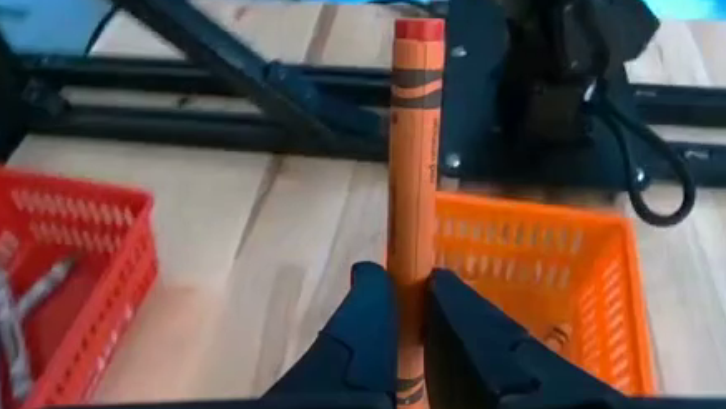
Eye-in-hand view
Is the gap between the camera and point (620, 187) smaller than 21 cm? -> No.
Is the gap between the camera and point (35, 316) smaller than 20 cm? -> No.
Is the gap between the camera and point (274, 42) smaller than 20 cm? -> No.
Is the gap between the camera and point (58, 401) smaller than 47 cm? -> Yes.
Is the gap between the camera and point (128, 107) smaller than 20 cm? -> No.
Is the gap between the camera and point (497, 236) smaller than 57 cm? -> Yes.
